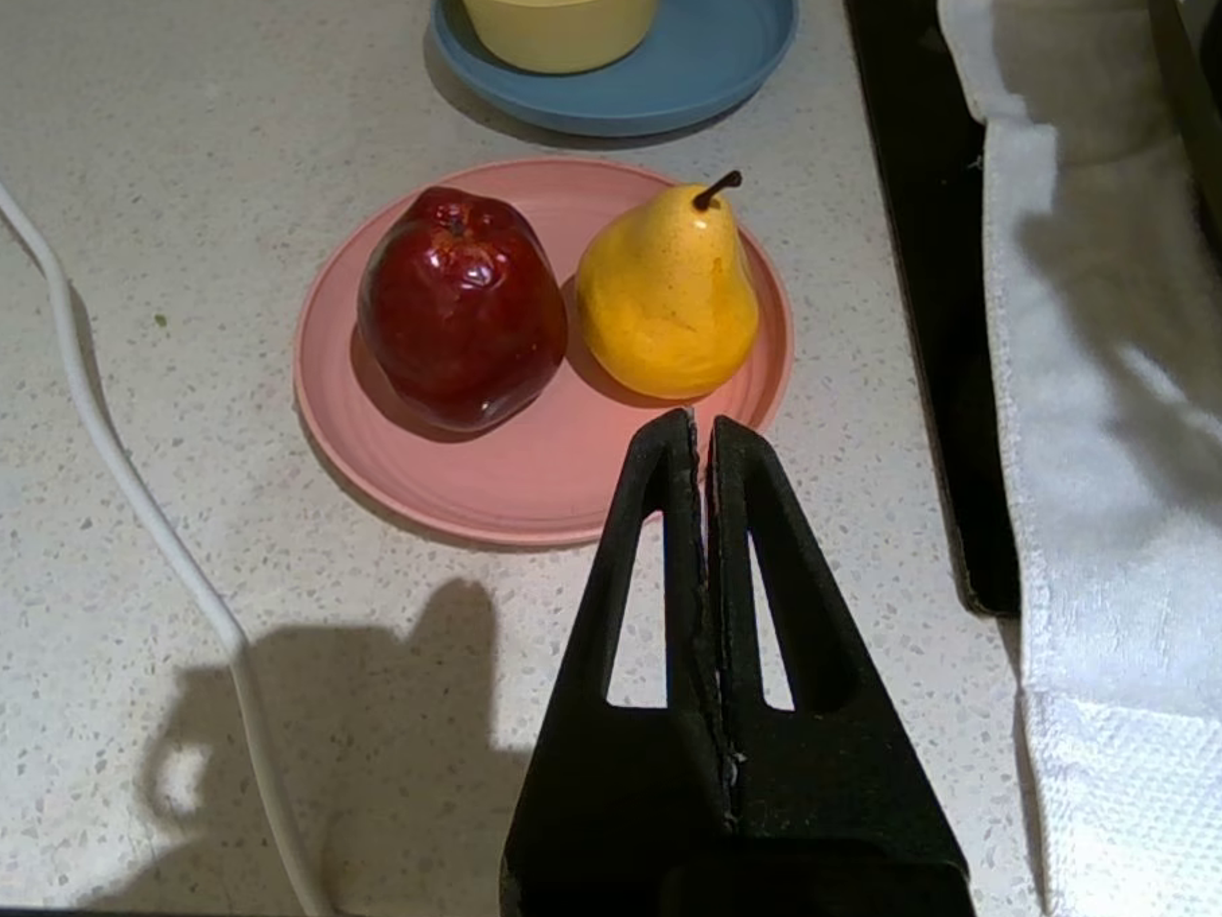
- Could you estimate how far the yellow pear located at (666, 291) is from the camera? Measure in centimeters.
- 30.3 cm.
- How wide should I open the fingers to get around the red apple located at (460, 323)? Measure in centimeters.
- 7.4 cm.
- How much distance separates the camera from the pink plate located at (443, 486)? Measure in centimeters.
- 33.1 cm.
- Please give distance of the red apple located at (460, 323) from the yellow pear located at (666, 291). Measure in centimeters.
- 7.2 cm.
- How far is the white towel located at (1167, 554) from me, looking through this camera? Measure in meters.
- 0.315 m.
